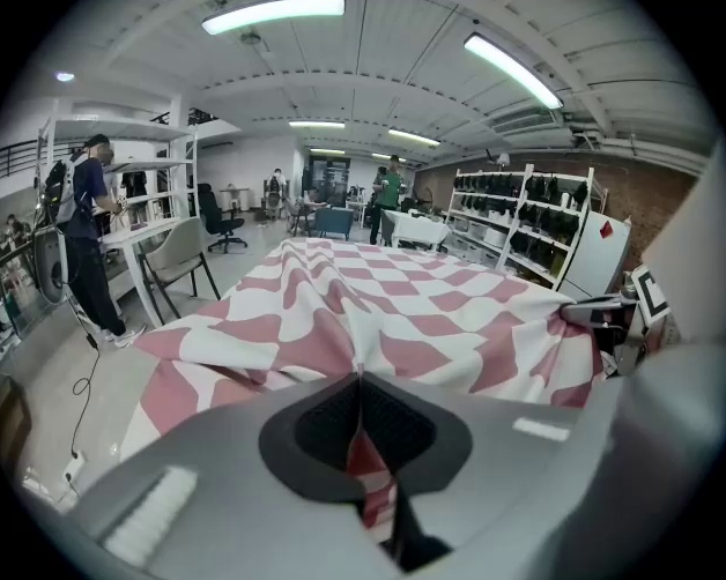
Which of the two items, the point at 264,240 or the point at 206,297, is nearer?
the point at 206,297

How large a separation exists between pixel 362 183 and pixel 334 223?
3289 millimetres

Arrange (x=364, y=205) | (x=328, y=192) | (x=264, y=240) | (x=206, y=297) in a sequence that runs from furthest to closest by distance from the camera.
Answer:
(x=328, y=192) > (x=364, y=205) > (x=264, y=240) > (x=206, y=297)

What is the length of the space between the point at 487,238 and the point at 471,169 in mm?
2571

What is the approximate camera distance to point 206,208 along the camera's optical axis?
1998 millimetres

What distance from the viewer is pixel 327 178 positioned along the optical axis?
516.3 cm

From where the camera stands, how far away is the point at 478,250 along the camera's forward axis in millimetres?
2893

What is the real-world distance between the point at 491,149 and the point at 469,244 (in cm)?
257.2

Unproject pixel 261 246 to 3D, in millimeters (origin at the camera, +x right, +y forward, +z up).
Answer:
(-1761, 2722, 756)

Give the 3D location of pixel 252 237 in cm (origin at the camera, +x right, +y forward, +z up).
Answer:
(-229.3, 316.3, 109.4)

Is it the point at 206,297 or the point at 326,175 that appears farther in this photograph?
the point at 326,175

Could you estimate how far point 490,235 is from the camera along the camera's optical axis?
2.548 metres

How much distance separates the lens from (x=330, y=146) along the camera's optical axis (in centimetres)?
468.3

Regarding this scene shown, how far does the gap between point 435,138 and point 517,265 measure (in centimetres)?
388.9

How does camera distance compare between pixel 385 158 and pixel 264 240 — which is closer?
pixel 264 240

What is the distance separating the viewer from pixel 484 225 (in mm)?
2669

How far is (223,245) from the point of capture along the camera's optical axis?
2596 mm

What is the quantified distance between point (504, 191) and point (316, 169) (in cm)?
543.7

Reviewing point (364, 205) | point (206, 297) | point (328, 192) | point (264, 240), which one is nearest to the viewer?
point (206, 297)

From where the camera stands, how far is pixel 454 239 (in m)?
3.575

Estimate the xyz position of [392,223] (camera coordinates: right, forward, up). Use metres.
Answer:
(0.334, 1.871, 0.750)

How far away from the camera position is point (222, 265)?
1961 millimetres

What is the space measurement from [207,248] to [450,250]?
4621mm
